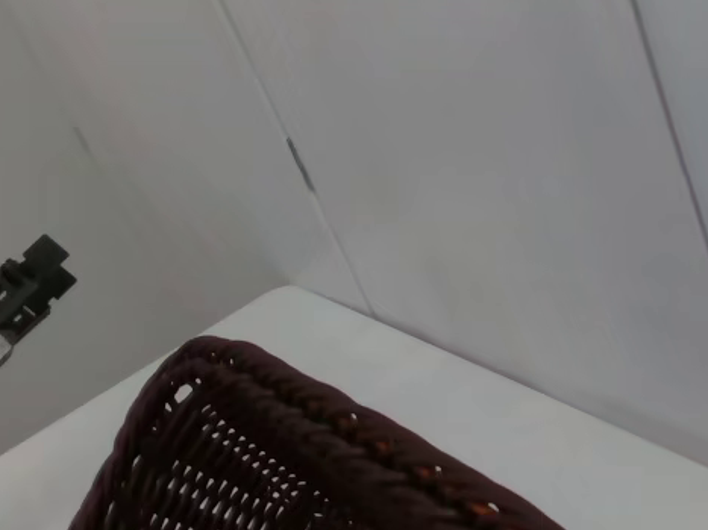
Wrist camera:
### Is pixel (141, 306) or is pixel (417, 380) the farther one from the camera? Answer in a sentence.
That's pixel (141, 306).

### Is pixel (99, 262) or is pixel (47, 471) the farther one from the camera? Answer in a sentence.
That's pixel (99, 262).

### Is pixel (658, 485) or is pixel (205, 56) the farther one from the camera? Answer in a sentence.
That's pixel (205, 56).

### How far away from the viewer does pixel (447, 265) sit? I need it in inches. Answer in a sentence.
The depth is 22.3 inches.

